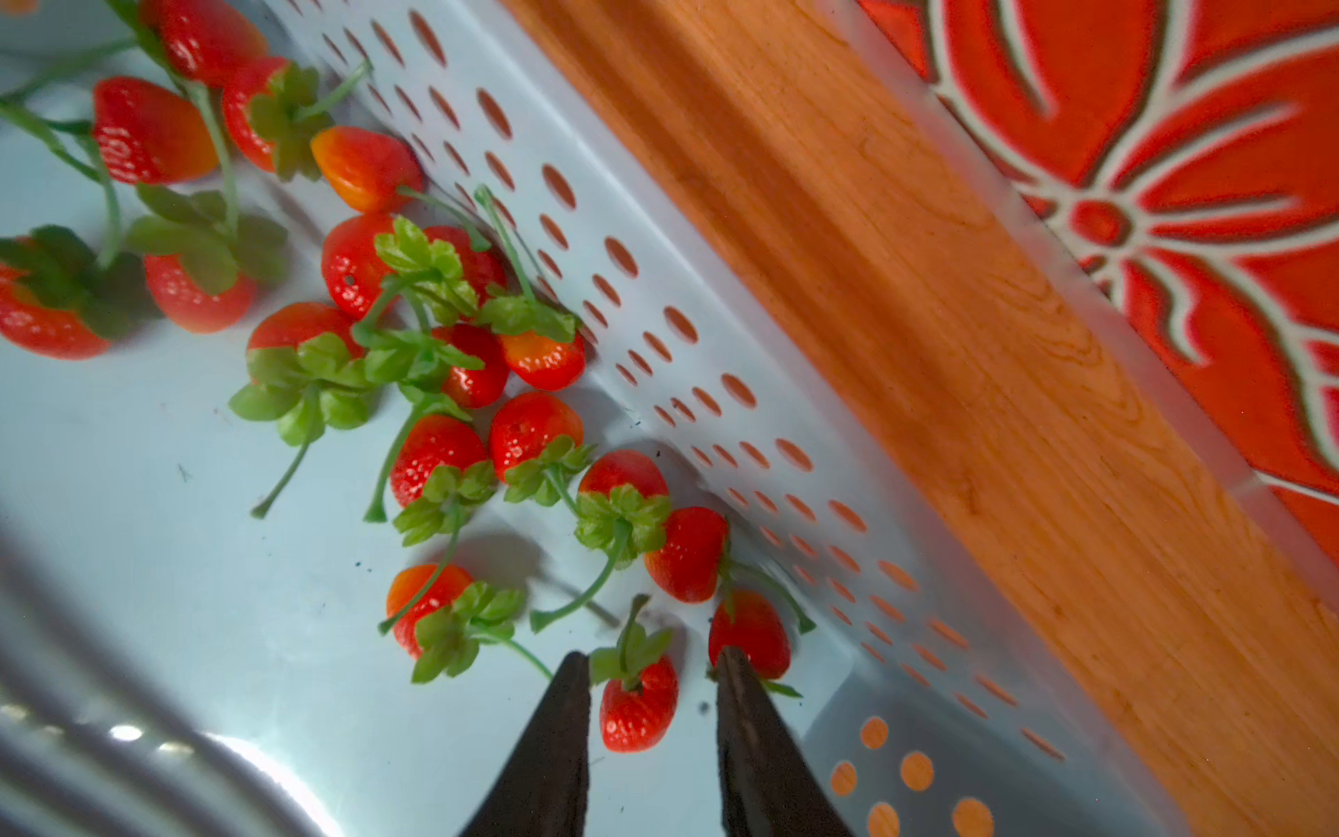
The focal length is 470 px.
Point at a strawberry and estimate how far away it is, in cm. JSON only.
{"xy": [365, 161], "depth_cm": 12.1}
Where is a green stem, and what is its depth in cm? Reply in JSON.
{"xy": [197, 88], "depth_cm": 11.9}
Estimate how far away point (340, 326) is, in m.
0.12
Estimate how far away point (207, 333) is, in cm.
12.1
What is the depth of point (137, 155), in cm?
11.2
